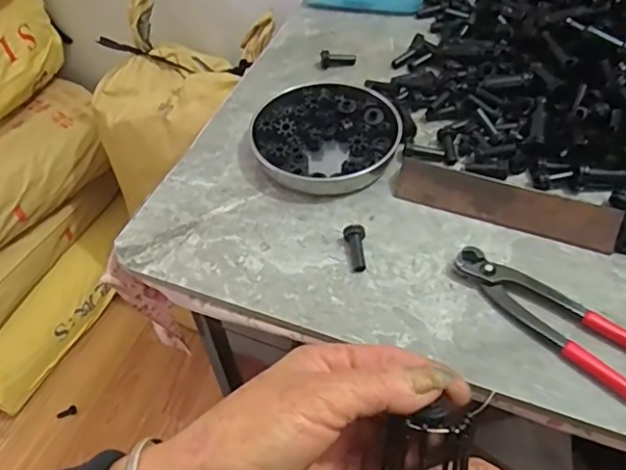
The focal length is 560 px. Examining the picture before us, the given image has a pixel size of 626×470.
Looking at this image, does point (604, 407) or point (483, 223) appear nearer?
point (604, 407)

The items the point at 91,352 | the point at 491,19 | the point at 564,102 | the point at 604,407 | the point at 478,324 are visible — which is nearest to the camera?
the point at 604,407

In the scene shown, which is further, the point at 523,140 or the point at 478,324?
the point at 523,140

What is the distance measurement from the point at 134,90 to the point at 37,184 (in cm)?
30.4

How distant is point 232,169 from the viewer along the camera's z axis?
53.4 centimetres

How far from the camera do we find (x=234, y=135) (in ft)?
1.855

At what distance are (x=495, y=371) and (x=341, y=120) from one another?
277 millimetres

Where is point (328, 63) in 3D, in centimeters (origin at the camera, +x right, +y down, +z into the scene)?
(1.7, -19.3, 63.1)

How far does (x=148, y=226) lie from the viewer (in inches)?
19.49

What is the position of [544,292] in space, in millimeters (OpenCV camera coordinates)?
(175, 43, 424)

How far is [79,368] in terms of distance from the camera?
52.85 inches

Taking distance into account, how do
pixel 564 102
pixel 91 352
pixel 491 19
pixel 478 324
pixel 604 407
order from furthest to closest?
pixel 91 352 > pixel 491 19 > pixel 564 102 > pixel 478 324 > pixel 604 407

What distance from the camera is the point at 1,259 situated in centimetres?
111.1

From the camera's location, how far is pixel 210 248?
0.476 meters

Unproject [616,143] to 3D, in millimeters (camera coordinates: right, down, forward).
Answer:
(268, -80, 494)

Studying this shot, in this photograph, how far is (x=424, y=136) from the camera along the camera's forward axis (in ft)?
1.811

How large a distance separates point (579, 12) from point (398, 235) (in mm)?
314

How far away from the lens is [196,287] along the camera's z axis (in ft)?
1.485

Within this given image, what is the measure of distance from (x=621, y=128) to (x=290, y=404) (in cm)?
41.6

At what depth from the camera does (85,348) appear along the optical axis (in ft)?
4.377

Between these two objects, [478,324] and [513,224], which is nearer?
[478,324]

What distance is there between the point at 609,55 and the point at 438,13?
21.6cm

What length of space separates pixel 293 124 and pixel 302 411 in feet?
1.157
